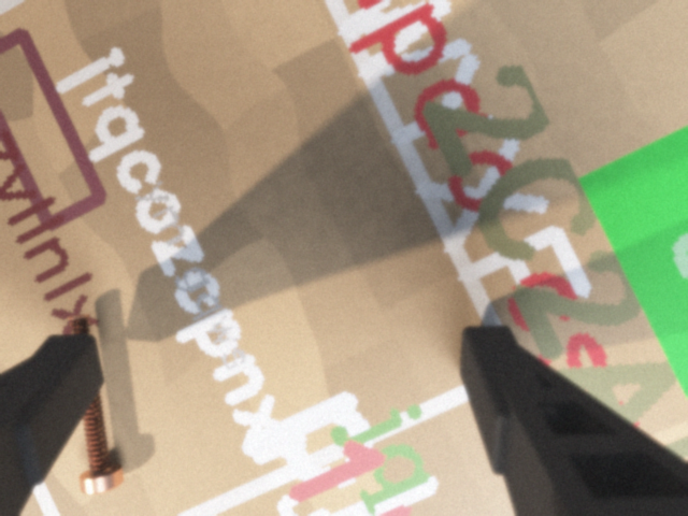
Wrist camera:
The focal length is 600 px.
What distance is the bolt @ column 96, row 438 from the camera at in m? Round it. Format: JSON
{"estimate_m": 0.11}
how far apart the bolt @ column 96, row 438 and the point at column 575, row 87
Answer in m. Round it. Format: JSON
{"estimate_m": 0.11}
If you measured straight from the point at column 138, row 249 to the point at column 635, row 353 with a ruler, what would you get in m? Round it. Format: JSON
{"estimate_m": 0.09}
